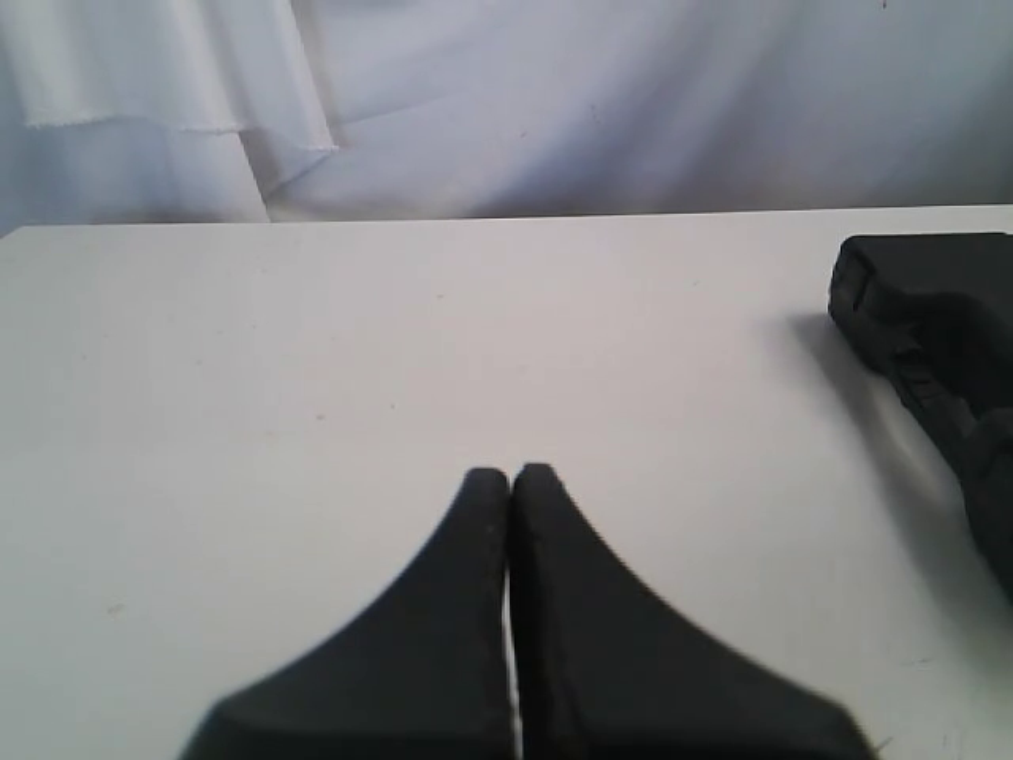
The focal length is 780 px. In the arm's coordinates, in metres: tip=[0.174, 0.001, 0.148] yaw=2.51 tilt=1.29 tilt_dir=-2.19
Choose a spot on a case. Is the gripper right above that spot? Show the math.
Case: at (936, 323)
Going straight down, the gripper lands: below the image
Offset right in the image ≈ 0.226 m
Offset up in the image ≈ 0.275 m
Image right, in the arm's axes = (cos(yaw), sin(yaw)) = (cos(2.51), sin(2.51)) = (-0.807, 0.590)
Image up, in the arm's axes = (-sin(yaw), cos(yaw)) = (-0.590, -0.807)
Move = offset right * image right + offset up * image up = 0.226 * (-0.807, 0.590) + 0.275 * (-0.590, -0.807) = (-0.345, -0.089) m
Goal = tip + move = (0.174, 0.001) + (-0.345, -0.089) = (-0.171, -0.088) m
Distance to move = sqrt((-0.345)^2 + (-0.089)^2) = 0.356 m
Lined up (within 0.02 m)? 0.356 >= 0.02, so no
